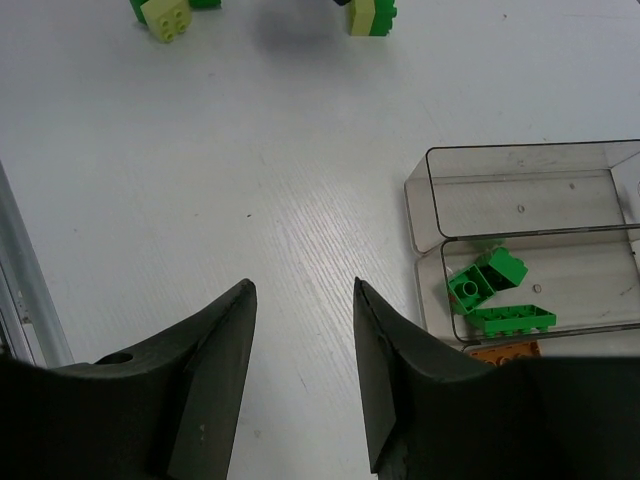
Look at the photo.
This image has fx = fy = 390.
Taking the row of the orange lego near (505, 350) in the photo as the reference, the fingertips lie above it.
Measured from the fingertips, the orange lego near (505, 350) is 233 millimeters away.
